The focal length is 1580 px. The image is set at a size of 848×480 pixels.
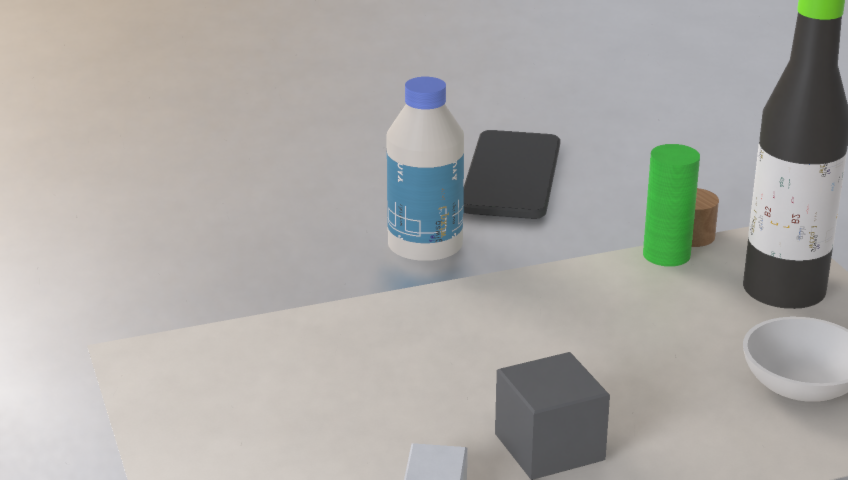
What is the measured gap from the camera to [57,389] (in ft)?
3.425

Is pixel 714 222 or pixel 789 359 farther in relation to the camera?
pixel 714 222

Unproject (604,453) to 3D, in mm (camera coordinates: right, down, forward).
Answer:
(111, 131, 971)

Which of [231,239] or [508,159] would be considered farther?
[508,159]

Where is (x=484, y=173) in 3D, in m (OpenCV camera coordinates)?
(0.050, -0.055, 1.303)

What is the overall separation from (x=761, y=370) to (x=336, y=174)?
44.2 cm

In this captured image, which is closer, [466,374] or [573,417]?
[573,417]

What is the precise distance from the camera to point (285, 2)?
1.672 m

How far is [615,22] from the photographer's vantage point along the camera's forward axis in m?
1.622

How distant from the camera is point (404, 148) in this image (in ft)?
3.782

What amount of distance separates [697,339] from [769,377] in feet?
0.301

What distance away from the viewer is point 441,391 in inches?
40.97

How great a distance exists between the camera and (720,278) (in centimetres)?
116.9

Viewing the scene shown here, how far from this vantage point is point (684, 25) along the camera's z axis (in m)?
1.615

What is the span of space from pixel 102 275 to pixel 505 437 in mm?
360

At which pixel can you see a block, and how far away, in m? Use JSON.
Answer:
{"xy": [551, 415], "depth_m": 0.939}

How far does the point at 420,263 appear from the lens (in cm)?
119.0

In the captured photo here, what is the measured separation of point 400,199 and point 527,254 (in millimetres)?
108

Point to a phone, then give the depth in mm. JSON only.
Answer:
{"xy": [511, 174], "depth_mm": 1301}
